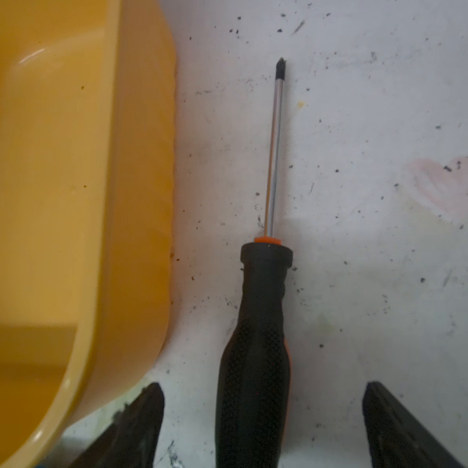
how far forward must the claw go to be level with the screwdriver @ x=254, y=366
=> 0.3 in.
